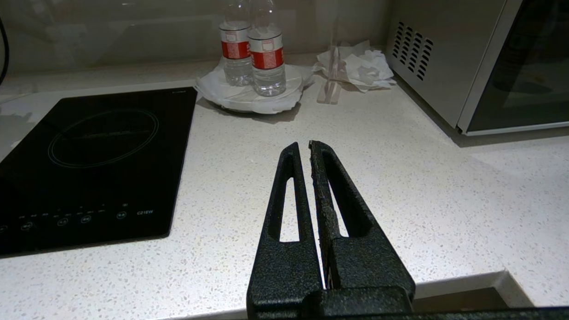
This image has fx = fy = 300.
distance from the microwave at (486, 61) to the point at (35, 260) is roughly 0.660m
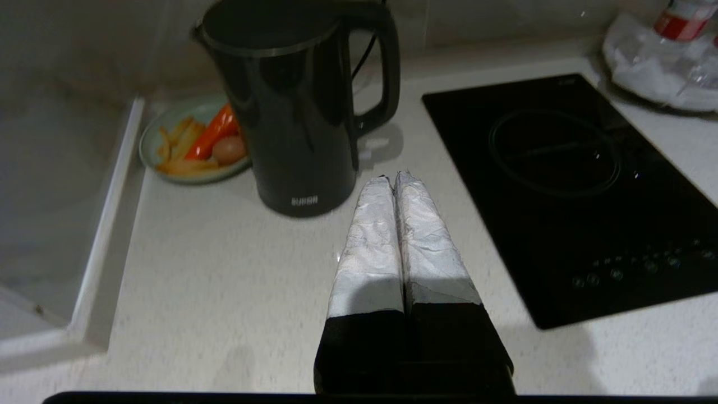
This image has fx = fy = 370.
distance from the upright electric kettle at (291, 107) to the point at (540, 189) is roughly 0.357m
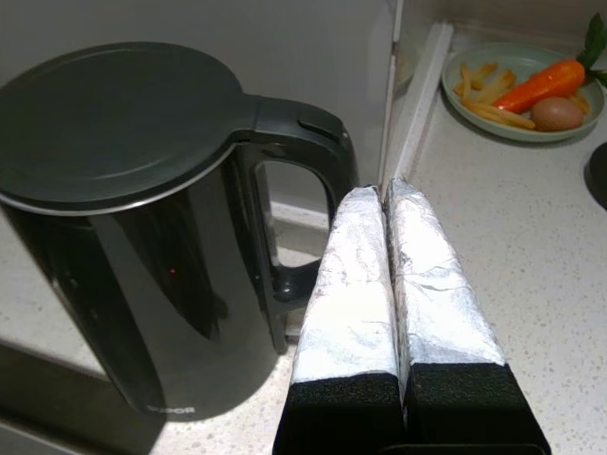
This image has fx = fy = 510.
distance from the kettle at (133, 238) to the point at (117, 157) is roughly 0.036m
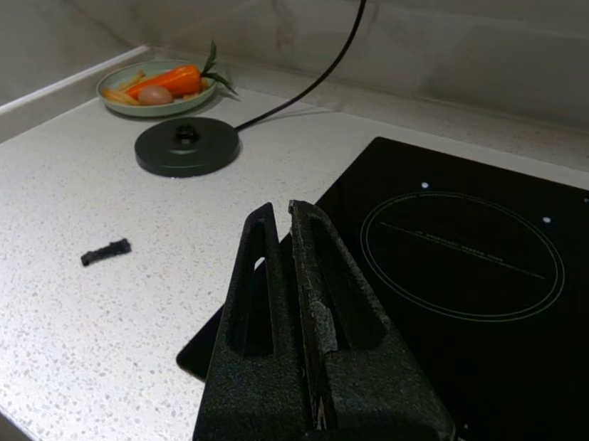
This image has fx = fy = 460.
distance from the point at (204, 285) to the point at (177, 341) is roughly 0.067m
